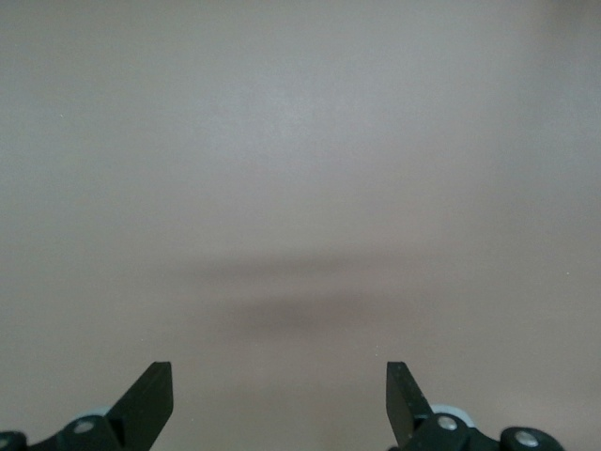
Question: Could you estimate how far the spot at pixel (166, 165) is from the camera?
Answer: 558 millimetres

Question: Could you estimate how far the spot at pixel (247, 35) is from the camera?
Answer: 529 millimetres

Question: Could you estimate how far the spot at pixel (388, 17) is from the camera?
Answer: 529 millimetres

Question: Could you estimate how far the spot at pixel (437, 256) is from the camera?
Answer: 592 millimetres

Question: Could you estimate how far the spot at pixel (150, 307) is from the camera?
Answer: 595 millimetres

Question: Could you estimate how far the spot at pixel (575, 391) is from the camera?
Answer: 638 millimetres

